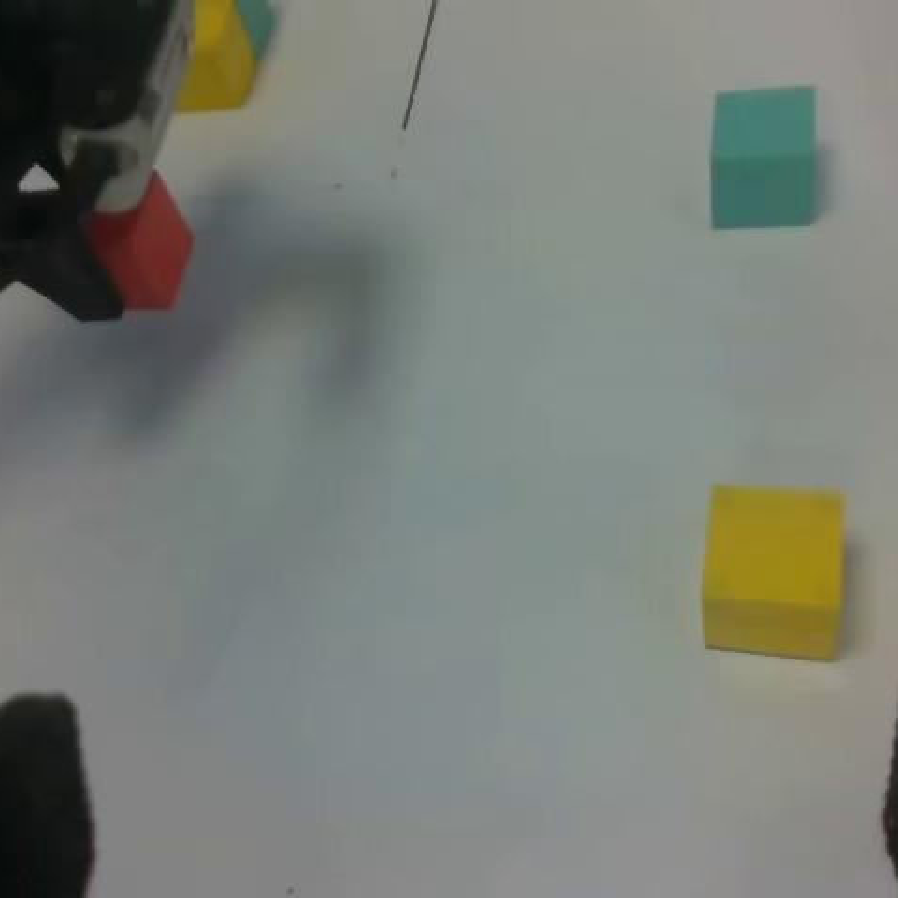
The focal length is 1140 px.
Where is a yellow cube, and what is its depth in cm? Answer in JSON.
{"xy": [775, 547], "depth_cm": 35.5}
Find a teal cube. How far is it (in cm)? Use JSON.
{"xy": [766, 131], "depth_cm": 45.5}
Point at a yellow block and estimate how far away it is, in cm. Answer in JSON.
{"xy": [221, 73], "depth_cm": 60.4}
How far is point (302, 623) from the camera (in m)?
0.416
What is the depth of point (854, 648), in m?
0.367
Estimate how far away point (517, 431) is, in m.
0.448
